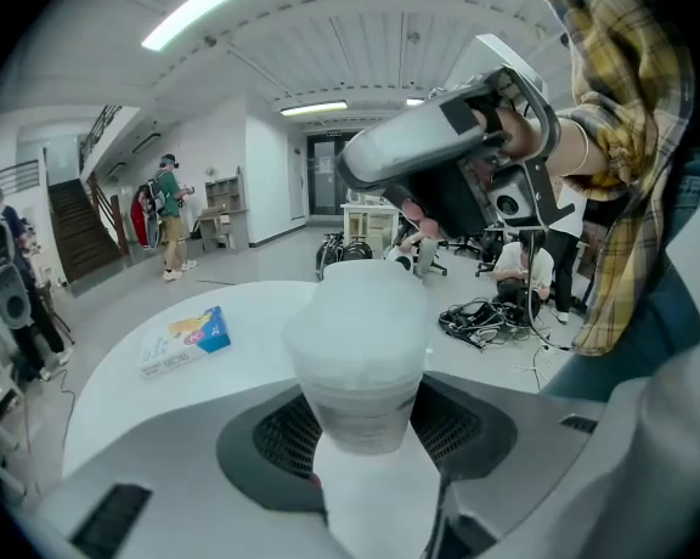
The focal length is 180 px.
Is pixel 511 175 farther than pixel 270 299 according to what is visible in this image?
No

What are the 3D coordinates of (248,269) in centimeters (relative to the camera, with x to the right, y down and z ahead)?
(-130.7, -13.7, 222.1)

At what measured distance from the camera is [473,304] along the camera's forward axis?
1.274 meters

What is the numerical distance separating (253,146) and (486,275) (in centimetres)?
419.0

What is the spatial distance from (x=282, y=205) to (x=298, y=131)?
2.006 metres

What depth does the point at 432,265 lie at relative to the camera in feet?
6.896

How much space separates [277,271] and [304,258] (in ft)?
1.709

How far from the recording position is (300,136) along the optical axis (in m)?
3.913

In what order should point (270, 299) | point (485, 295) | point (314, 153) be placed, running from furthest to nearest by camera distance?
point (314, 153), point (485, 295), point (270, 299)

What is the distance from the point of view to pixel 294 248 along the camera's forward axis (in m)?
3.033

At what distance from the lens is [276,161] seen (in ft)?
10.875

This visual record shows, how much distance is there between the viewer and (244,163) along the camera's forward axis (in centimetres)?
255.5

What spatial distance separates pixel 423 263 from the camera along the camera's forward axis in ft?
6.406

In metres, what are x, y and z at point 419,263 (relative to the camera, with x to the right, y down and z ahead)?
(0.770, -0.186, 1.932)

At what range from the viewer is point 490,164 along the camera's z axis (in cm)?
10.5

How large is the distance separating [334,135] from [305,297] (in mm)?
5205

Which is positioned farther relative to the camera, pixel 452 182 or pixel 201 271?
pixel 201 271

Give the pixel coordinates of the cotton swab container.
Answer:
(365, 342)
